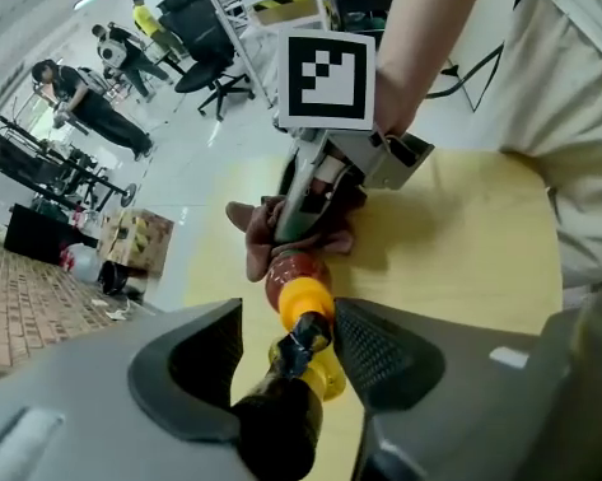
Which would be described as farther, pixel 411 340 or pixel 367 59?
pixel 367 59

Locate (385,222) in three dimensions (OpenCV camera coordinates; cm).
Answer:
(11.3, -2.3, 25.0)

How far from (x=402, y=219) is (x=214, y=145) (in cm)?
169.4

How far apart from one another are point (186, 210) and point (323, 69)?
5.086 ft

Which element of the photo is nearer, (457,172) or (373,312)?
(373,312)

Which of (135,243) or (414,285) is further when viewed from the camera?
(135,243)

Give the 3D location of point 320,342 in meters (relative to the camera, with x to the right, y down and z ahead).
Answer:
(0.009, 0.048, 0.087)

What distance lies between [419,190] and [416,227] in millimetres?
55

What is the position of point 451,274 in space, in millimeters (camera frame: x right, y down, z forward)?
(191, 49, 216)

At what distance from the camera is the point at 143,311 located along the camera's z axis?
3.407 feet

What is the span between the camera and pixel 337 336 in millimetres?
96

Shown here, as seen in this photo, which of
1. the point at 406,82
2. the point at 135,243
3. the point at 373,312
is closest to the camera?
the point at 373,312

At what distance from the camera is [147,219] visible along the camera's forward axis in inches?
43.17

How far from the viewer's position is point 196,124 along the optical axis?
63.36 inches

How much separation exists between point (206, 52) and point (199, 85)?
0.391 meters

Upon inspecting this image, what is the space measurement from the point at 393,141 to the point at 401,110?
0.100ft

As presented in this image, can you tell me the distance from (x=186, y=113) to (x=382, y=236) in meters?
2.547

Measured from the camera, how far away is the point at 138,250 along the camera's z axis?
104.1cm

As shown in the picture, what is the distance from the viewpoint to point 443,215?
9.09 inches

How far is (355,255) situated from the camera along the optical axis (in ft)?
0.823

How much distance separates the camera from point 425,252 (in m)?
0.230

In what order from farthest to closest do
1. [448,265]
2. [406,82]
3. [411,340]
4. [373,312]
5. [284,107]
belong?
[448,265]
[406,82]
[284,107]
[373,312]
[411,340]

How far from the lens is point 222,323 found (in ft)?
0.235
